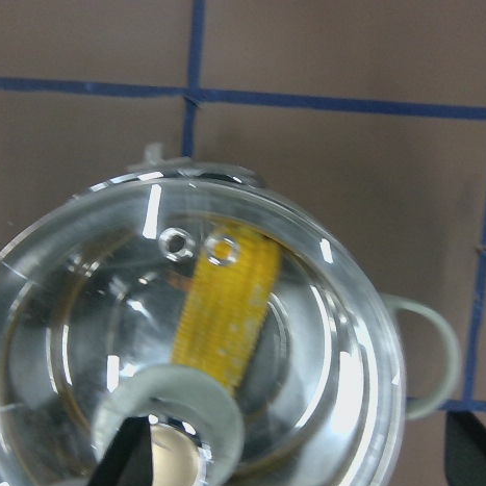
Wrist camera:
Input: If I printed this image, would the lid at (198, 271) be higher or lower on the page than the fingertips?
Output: higher
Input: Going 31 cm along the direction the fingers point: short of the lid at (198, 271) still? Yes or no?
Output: no
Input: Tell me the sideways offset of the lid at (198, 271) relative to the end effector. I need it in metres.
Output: 0.052 m to the left
